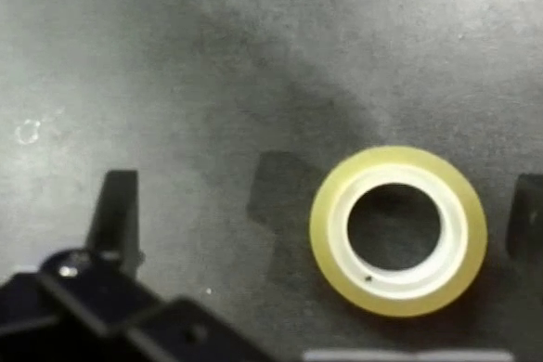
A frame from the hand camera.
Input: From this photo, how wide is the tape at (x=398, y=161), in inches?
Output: Approximately 1.9 inches.
